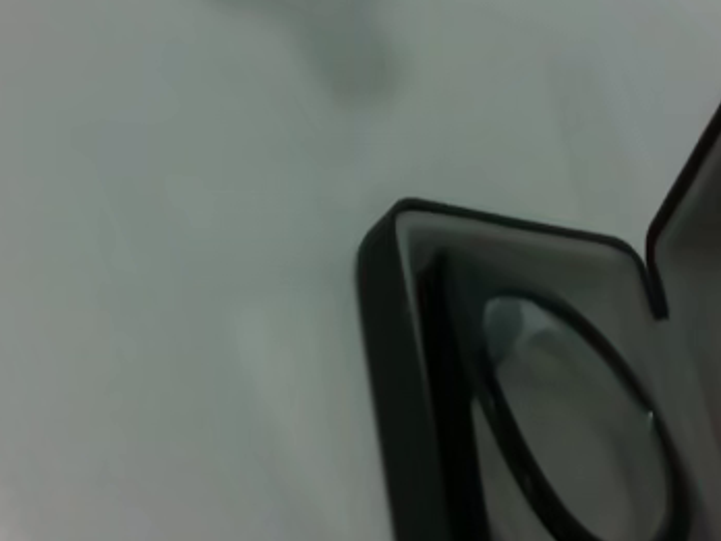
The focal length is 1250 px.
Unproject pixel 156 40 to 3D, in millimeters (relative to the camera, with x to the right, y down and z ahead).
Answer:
(-40, -45, 244)

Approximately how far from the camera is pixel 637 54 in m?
0.318

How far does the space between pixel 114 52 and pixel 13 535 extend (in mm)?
97

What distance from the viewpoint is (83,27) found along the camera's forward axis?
23.7 centimetres

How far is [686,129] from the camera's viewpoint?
0.315 meters

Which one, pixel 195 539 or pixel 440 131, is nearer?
pixel 195 539

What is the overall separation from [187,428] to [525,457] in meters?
0.057

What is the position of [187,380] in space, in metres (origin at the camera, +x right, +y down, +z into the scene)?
(-0.029, 0.019, 0.212)

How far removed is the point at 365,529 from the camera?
216 millimetres

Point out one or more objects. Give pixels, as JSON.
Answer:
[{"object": "glasses", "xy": [581, 442]}]

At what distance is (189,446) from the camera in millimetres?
206

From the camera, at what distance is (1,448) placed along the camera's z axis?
18.8 centimetres

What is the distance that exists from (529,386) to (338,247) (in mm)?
45

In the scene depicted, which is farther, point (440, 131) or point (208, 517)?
point (440, 131)

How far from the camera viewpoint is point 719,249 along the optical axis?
0.225 m

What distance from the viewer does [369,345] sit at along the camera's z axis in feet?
0.750
